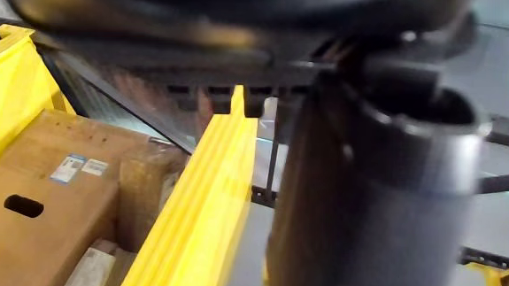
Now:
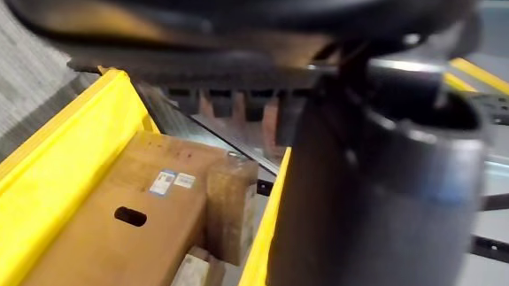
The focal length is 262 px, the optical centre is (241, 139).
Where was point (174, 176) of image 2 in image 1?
[83, 162]
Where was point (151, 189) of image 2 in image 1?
[53, 175]
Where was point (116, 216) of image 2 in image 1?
[6, 205]
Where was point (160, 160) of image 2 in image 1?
[68, 144]
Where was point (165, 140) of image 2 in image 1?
[76, 121]
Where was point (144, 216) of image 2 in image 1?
[41, 206]
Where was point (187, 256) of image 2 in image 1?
[89, 249]
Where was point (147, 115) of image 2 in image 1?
[58, 92]
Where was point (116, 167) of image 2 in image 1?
[12, 149]
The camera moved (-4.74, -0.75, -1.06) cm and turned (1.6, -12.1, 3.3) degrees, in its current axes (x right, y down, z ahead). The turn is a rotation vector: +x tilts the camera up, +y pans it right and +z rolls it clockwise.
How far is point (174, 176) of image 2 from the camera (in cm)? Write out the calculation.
Match in image 1: (83, 162)
Lens distortion: small
Without the rotation = (83, 162) rotated by (-1.6, 12.1, -3.3) degrees = (152, 174)
Disparity in x = 152 - 174 = -22 px
Pixels from centre = 152 - 241 = -89 px
Depth = (focal length * move right - pixels from centre * move ahead) / disparity = (262 * (-4.74) - (-89) * (-1.06)) / (-22) = (-1241.88 - 94.34) / (-22) = -1336.22 / (-22) = 60.7 cm
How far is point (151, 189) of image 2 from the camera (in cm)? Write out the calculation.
Match in image 1: (53, 175)
Lens distortion: small
Without the rotation = (53, 175) rotated by (-1.6, 12.1, -3.3) degrees = (128, 186)
Disparity in x = 128 - 151 = -23 px
Pixels from centre = 128 - 241 = -113 px
Depth = (focal length * move right - pixels from centre * move ahead) / disparity = (262 * (-4.74) - (-113) * (-1.06)) / (-23) = (-1241.88 - 119.78) / (-23) = -1361.66 / (-23) = 59.2 cm
